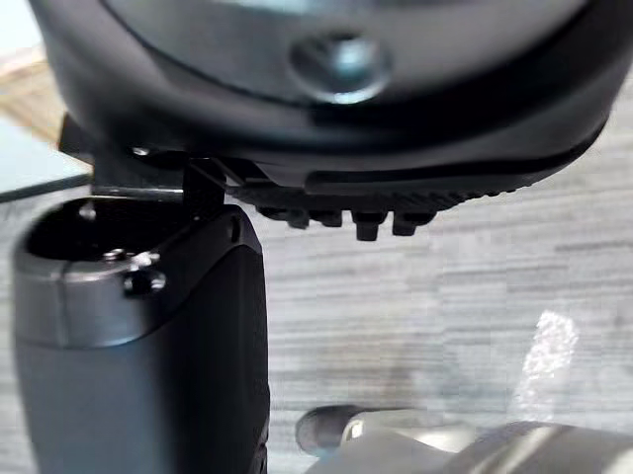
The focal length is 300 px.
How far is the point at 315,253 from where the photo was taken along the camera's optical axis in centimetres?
63.4

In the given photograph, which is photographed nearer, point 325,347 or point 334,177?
point 334,177

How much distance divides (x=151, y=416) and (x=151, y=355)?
0.051 feet

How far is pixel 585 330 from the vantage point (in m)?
0.523

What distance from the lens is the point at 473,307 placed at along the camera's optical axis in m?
0.560

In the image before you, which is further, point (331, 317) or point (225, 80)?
point (331, 317)

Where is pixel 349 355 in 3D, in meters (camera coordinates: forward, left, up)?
(0.576, -0.052, -0.220)

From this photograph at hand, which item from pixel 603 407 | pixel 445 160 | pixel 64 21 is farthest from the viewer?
pixel 603 407

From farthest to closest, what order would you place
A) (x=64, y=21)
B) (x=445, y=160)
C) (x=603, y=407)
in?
(x=603, y=407), (x=445, y=160), (x=64, y=21)

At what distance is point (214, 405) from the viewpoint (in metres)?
0.074

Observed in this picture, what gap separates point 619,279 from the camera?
528mm

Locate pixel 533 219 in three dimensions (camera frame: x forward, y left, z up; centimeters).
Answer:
(58.0, -41.0, 4.2)

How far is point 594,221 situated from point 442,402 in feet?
1.449

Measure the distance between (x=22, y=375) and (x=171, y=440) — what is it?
0.035 metres

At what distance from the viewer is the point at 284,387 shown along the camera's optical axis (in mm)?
585

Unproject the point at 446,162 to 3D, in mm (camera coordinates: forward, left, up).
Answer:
(66, -27, 17)

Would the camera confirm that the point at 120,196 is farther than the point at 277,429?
No

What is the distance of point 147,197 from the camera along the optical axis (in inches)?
2.64

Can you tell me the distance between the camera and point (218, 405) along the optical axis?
76 mm

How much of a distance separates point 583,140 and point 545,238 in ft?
2.046

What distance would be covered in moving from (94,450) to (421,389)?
1.883ft

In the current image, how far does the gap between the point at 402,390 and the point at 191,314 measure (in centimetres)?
57.1

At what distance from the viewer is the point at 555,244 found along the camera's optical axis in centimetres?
56.3
